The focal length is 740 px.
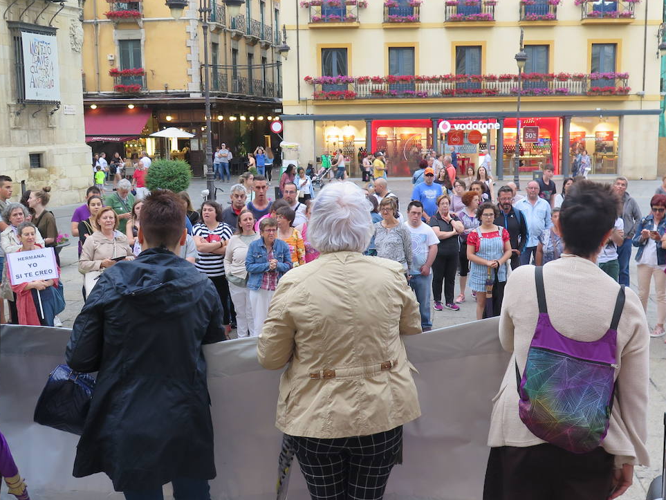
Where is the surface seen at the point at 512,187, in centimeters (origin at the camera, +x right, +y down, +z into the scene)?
(234, -82, 965)

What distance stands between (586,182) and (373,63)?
105 ft

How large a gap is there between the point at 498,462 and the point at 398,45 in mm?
32582

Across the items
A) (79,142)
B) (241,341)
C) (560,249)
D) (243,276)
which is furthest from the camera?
(79,142)

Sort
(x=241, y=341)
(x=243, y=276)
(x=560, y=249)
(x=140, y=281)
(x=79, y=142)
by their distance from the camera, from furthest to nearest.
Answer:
(x=79, y=142) → (x=560, y=249) → (x=243, y=276) → (x=241, y=341) → (x=140, y=281)

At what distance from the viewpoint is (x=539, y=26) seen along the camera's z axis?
33.2 m

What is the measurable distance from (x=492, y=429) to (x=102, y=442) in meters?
1.57

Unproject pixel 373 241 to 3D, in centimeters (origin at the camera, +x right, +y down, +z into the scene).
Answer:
(47, -10, 851)

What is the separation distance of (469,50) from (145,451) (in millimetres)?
33285

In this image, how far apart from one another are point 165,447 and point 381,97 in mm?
31912

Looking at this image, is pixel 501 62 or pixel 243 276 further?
pixel 501 62

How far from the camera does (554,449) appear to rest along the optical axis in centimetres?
275

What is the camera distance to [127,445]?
2958mm

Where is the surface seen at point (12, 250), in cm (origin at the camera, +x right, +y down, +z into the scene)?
(-331, 1, 770)

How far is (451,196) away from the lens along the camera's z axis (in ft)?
42.2

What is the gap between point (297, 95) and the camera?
112 feet

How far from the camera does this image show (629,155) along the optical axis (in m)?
33.8

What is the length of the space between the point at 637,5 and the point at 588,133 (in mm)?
5907

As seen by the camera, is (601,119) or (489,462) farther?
(601,119)

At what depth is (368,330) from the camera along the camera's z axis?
2818 millimetres

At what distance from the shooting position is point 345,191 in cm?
306

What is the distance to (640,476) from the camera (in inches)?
194
